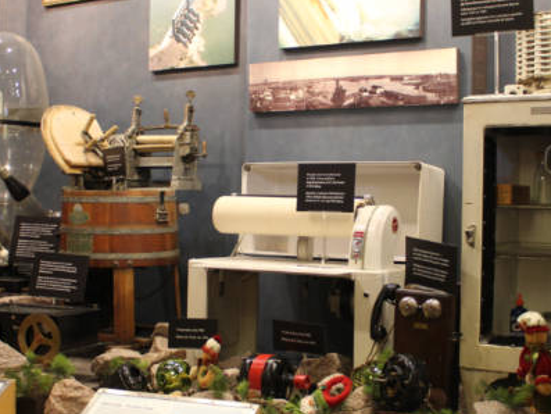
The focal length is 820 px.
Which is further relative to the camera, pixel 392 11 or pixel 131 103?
pixel 131 103

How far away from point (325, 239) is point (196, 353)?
1037 mm

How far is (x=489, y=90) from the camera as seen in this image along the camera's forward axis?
4610mm

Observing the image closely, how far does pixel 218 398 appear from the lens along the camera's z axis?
2.92 m

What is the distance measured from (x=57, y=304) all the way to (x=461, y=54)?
102 inches

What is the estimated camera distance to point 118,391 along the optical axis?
8.78ft

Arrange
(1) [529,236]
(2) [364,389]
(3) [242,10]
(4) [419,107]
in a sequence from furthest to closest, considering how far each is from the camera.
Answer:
1. (3) [242,10]
2. (4) [419,107]
3. (1) [529,236]
4. (2) [364,389]

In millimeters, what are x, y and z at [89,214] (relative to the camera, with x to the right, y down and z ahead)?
(-1050, 43, 4666)

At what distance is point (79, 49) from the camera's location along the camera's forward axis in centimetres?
633

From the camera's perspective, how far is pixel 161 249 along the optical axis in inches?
191

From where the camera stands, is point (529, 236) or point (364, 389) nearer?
point (364, 389)

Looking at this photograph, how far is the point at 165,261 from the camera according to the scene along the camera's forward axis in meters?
4.87

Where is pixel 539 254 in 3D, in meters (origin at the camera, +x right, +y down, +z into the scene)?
(1.18, 0.21, 3.66)

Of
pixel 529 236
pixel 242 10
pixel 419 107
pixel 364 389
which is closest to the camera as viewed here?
pixel 364 389

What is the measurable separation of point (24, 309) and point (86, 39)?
291cm

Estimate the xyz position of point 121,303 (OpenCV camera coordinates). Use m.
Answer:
(-0.86, 0.54, 4.63)

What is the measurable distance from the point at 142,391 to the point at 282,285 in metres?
2.20

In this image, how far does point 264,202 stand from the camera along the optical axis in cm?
417

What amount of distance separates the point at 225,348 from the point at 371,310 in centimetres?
98

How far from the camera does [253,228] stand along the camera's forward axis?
4189 millimetres

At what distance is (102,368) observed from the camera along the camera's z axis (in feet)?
11.3

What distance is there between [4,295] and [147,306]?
125 cm

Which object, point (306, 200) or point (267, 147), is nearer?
point (306, 200)
